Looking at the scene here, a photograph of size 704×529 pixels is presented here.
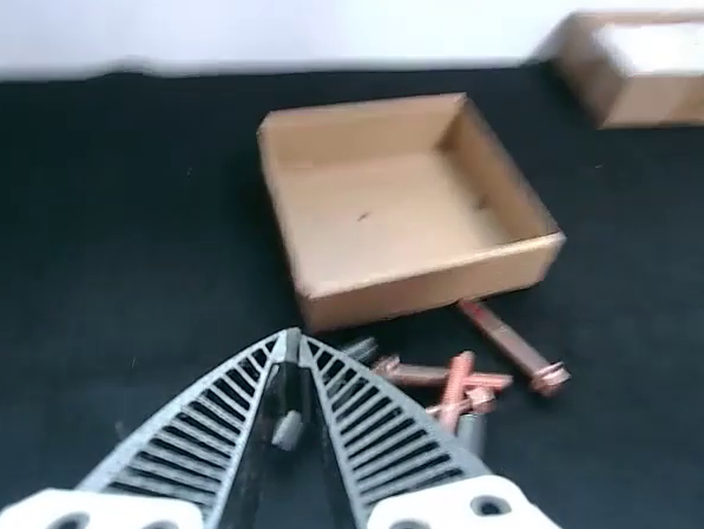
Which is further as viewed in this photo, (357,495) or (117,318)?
(117,318)

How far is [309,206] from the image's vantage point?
36.2 centimetres

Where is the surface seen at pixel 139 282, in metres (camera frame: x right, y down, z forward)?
(-0.123, 0.011, 0.308)

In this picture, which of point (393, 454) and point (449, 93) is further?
point (449, 93)

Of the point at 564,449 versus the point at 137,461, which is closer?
the point at 137,461

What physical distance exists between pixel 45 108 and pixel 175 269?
0.191m

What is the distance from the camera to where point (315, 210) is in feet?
1.180

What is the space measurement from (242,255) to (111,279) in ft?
0.249

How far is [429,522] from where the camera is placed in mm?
72

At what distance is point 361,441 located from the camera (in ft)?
0.301

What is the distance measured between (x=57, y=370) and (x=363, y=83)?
337mm

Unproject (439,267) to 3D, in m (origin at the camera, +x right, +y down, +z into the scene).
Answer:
(0.047, 0.002, 0.292)

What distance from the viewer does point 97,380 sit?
268mm

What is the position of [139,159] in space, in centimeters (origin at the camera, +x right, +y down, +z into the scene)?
(-14.9, -7.3, 37.3)

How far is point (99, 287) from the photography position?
302 millimetres

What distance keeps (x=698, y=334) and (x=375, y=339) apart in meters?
0.205

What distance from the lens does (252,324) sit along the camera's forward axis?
30.1 centimetres

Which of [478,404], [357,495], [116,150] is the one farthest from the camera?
[116,150]

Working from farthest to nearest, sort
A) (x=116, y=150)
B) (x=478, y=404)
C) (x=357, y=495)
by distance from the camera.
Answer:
(x=116, y=150) → (x=478, y=404) → (x=357, y=495)

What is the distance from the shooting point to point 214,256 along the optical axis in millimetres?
328

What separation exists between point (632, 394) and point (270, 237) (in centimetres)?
23.0

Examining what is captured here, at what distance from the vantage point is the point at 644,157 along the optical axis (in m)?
0.456

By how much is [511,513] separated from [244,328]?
0.239 meters
